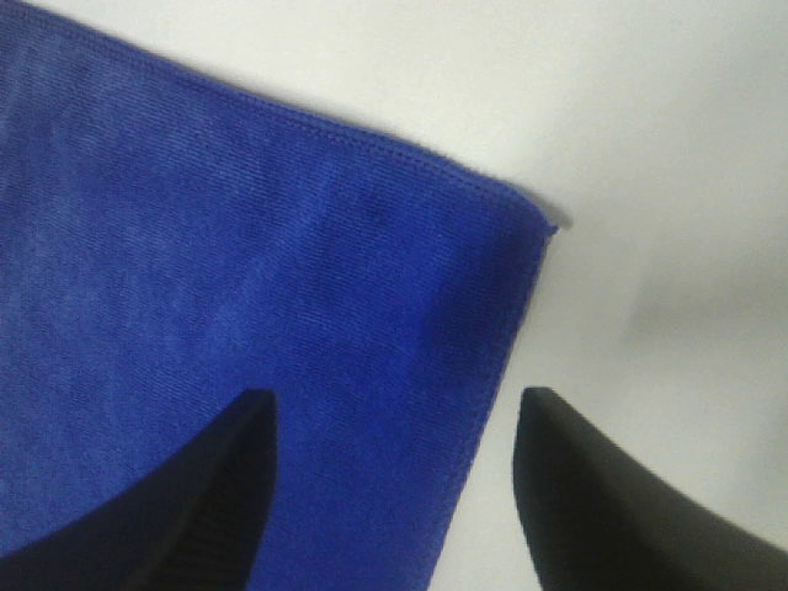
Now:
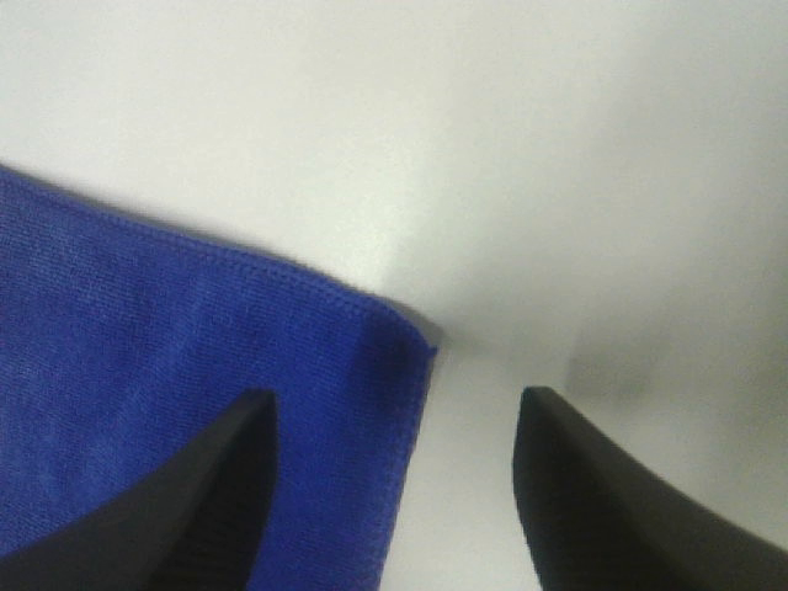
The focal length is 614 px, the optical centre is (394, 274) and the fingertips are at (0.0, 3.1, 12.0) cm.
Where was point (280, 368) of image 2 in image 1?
[398, 245]
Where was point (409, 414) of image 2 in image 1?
[521, 290]
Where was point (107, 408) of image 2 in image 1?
[233, 277]
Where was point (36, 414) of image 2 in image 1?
[165, 281]
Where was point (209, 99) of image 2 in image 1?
out of view
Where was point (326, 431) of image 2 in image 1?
[440, 303]
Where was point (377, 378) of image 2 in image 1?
[494, 255]
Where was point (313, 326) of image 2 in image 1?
[433, 206]
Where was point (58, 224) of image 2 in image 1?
[194, 104]
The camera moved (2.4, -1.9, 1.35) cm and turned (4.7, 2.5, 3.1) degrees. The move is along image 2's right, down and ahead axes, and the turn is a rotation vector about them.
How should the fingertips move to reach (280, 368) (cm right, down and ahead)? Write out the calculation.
Match in image 1: (398, 245)
Lens distortion: small
With the camera's turn undone = (398, 245) rotated by (-4.7, -2.5, -3.1) degrees = (371, 296)
Disparity in x = 371 - 280 = 91 px
Pixels from centre = 371 - 394 = -23 px
Depth = (focal length * move right - pixels from centre * move ahead) / disparity = (614 * 2.4 - (-23) * 1.35) / 91 = (1473.6 - (-31.05)) / 91 = 1504.65 / 91 = 16.5 cm
Right of the camera = (x - centre x) * depth / focal length = (280 - 394) * 16.5 / 614 = -3.1 cm
Down from the camera = (y - centre y) * depth / focal length = (368 - 274) * 16.5 / 614 = 2.5 cm
From the fingertips = (right, down, depth) - fingertips = (-3.1, 2.5, 16.5) - (0.0, 3.1, 12.0) = (-3.1, -0.6, 4.5) cm
Between the fingers? no
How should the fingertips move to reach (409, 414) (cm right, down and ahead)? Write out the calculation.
Match in image 1: (521, 290)
Lens distortion: small
With the camera's turn undone = (521, 290) rotated by (-4.7, -2.5, -3.1) degrees = (496, 334)
Disparity in x = 496 - 409 = 87 px
Pixels from centre = 496 - 394 = 102 px
Depth = (focal length * move right - pixels from centre * move ahead) / disparity = (614 * 2.4 - 102 * 1.35) / 87 = (1473.6 - 137.7) / 87 = 1335.9 / 87 = 15.4 cm
Right of the camera = (x - centre x) * depth / focal length = (409 - 394) * 15.4 / 614 = 0.4 cm
Down from the camera = (y - centre y) * depth / focal length = (414 - 274) * 15.4 / 614 = 3.5 cm
From the fingertips = (right, down, depth) - fingertips = (0.4, 3.5, 15.4) - (0.0, 3.1, 12.0) = (0.4, 0.4, 3.4) cm
Between the fingers? no
